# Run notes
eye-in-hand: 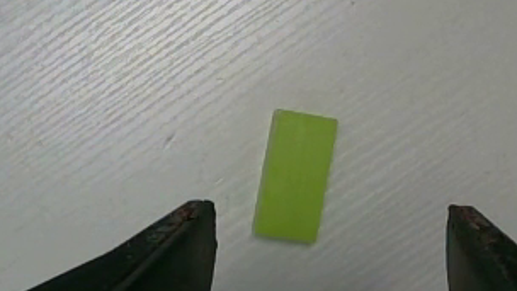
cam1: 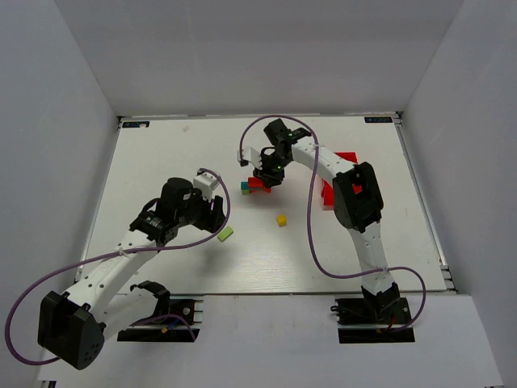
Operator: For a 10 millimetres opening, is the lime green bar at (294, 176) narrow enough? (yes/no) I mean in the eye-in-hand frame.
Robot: No.
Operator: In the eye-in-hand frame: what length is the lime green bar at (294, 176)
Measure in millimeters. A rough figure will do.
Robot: Around 50 millimetres.
